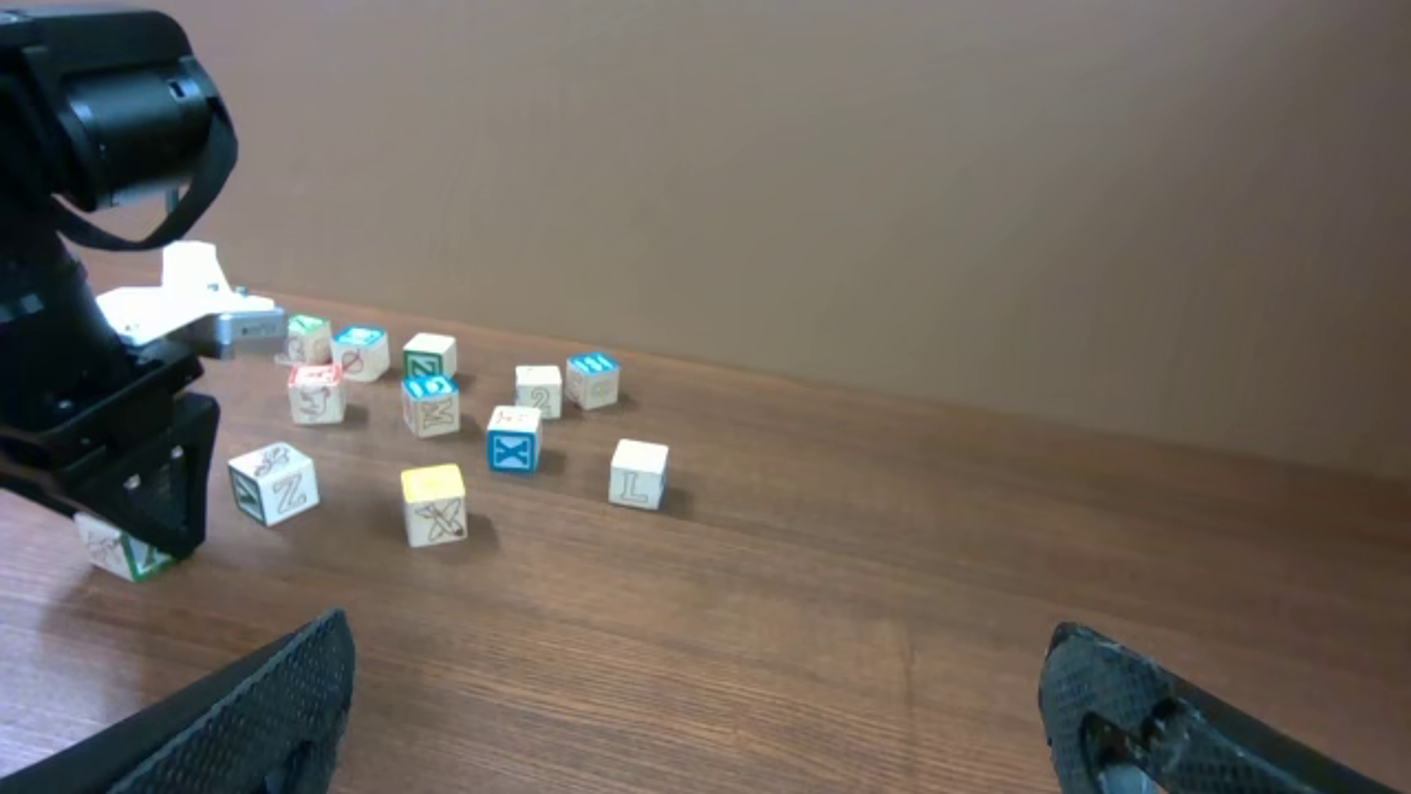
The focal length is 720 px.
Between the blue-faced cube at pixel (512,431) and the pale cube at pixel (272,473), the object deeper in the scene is the blue-faced cube.
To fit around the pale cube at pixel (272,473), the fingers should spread 4.3 centimetres.
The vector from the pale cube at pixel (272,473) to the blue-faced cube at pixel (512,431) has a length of 13.0 centimetres.
